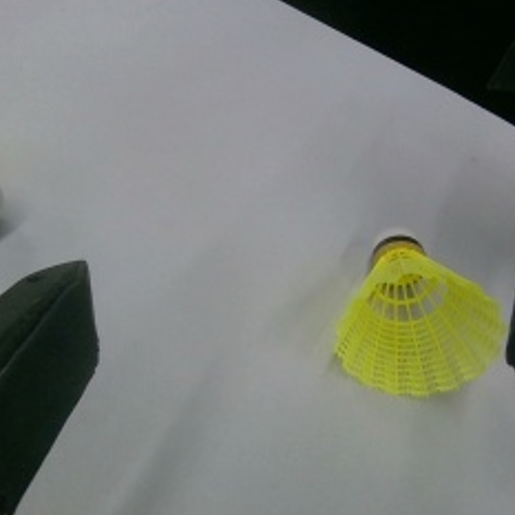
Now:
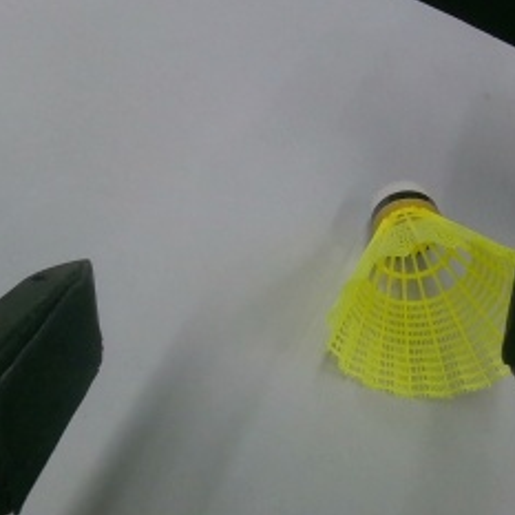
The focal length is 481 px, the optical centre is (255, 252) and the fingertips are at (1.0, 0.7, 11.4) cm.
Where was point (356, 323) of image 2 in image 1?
[357, 335]
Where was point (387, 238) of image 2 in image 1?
[383, 270]
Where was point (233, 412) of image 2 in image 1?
[258, 404]
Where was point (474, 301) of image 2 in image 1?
[449, 324]
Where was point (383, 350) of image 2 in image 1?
[377, 357]
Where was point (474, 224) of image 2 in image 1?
[452, 266]
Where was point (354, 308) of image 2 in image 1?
[356, 323]
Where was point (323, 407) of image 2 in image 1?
[329, 397]
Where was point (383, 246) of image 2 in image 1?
[380, 276]
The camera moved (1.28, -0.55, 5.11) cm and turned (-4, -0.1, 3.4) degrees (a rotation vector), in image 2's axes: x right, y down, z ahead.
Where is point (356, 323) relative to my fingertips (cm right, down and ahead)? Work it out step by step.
Same point in image 1: (357, 335)
Lens distortion: small
Without the rotation = (357, 335) rotated by (4, 0.1, -3.4) degrees = (361, 295)
Shift in y = 295 - 323 = -28 px
Pixels from centre = 295 - 252 = 43 px
Depth = (focal length × move down - pixels from centre × move ahead) / shift = (481 × (-0.55) - 43 × 5.11) / (-28) = (-264.55 - 219.73) / (-28) = -484.28 / (-28) = 17.3 cm
Right of the camera = (x - centre x) × depth / focal length = (356 - 255) × 17.3 / 481 = 3.6 cm
Down from the camera = (y - centre y) × depth / focal length = (323 - 252) × 17.3 / 481 = 2.6 cm
From the fingertips = (right, down, depth) - fingertips = (3.6, 2.6, 17.3) - (1.0, 0.7, 11.4) = (2.6, 1.9, 5.9) cm
Is that point where the fingertips would close? no
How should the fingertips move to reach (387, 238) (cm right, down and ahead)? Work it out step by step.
Same point in image 1: (383, 270)
Lens distortion: small
Without the rotation = (383, 270) rotated by (4, 0.1, -3.4) degrees = (384, 229)
Shift in y = 229 - 238 = -9 px, too small to triangulate
Depth ≈ 15.1 cm
Right of the camera = (x - centre x) × depth / focal length = (387 - 255) × 15.1 / 481 = 4.1 cm
Down from the camera = (y - centre y) × depth / focal length = (238 - 252) × 15.1 / 481 = -0.4 cm
From the fingertips = (right, down, depth) - fingertips = (4.1, -0.4, 15.1) - (1.0, 0.7, 11.4) = (3.1, -1.1, 3.7) cm
Is that point where the fingertips would close? no
